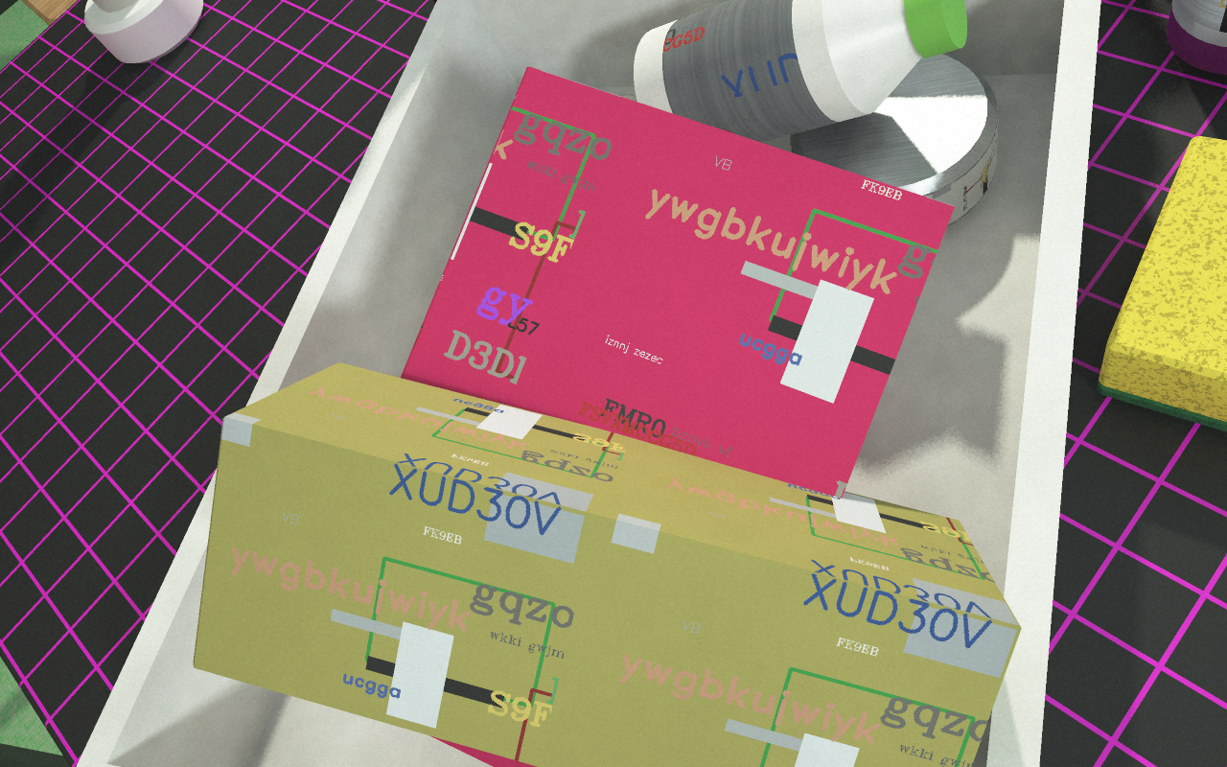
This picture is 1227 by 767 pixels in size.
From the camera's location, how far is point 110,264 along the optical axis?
1.920 feet

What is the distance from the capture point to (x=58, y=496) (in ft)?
1.654

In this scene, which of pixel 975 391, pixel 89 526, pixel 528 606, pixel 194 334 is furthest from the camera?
pixel 194 334

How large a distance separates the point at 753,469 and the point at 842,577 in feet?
0.222

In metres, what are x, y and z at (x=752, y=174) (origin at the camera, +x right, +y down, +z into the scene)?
(0.044, -0.066, 0.304)

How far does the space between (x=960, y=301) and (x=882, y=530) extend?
0.159m

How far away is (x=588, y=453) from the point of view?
27.9cm

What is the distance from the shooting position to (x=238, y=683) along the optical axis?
383 millimetres

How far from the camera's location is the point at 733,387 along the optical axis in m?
0.298

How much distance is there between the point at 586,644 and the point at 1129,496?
0.701ft

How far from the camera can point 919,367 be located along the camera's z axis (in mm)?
385

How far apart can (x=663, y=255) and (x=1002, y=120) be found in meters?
0.214

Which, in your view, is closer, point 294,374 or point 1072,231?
point 1072,231

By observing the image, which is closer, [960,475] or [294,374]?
[960,475]

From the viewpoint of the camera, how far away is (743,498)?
0.271 m

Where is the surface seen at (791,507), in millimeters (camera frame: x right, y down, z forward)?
(50, 35, 272)

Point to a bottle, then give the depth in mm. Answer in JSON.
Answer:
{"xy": [790, 60], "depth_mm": 366}

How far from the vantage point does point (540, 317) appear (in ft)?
1.020
